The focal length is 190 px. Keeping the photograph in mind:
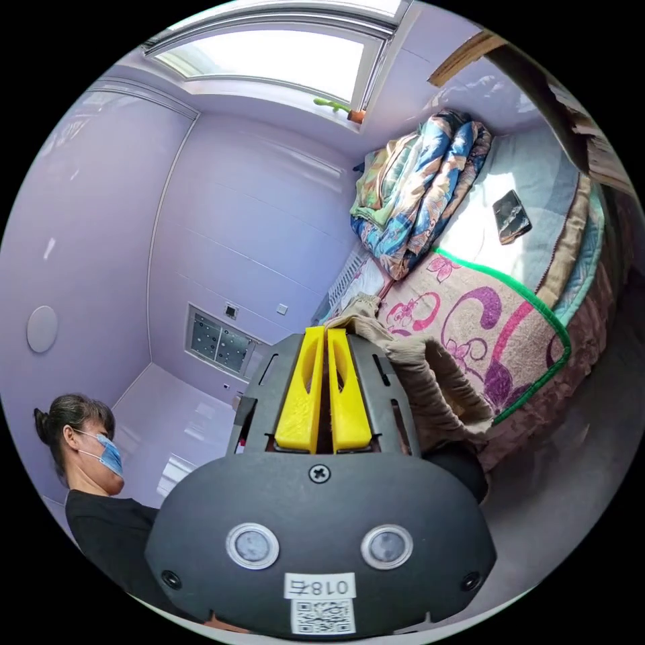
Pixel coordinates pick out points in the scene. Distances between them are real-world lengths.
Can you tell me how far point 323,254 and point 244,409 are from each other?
5.584 ft

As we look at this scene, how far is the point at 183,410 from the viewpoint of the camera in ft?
7.521

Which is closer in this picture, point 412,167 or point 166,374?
point 412,167

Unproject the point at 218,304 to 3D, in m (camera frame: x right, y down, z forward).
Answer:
(-1.184, -0.268, 1.907)

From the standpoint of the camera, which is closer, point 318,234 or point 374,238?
point 374,238

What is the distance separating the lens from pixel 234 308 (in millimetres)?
1931

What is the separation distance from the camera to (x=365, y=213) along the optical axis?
0.877m

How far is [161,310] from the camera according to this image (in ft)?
6.436

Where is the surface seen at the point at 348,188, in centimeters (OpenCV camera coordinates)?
(19.7, -116.9, 132.5)

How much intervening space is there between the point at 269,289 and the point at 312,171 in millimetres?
1162

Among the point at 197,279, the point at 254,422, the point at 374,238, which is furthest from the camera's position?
the point at 197,279

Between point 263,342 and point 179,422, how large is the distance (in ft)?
6.236

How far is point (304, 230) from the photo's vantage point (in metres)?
1.521

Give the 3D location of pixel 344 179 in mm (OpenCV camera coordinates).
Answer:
(163, -1237, 1289)

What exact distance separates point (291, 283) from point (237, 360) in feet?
4.316

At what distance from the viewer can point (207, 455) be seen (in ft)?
6.637

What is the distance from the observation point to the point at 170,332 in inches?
84.16

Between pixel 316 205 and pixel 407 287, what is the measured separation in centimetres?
129.2

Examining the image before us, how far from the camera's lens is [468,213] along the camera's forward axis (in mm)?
376

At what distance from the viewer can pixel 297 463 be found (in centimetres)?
4.6

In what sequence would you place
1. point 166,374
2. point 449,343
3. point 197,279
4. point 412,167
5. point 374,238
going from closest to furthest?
point 449,343, point 412,167, point 374,238, point 197,279, point 166,374

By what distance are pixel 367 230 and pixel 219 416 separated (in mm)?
3182

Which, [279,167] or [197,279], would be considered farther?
[197,279]
